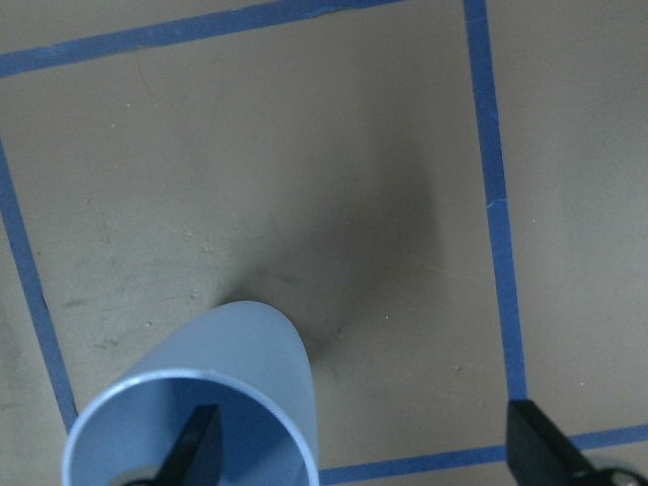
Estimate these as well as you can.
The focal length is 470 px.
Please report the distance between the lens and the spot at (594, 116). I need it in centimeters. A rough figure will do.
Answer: That's 22 cm.
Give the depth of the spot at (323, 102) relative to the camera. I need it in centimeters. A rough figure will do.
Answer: Looks like 22 cm.
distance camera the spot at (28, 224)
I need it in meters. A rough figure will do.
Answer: Roughly 0.23 m.
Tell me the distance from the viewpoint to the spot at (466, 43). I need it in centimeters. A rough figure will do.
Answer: Around 21 cm.
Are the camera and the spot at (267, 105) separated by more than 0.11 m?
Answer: Yes.
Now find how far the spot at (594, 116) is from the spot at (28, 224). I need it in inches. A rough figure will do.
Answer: Estimated: 11 in.
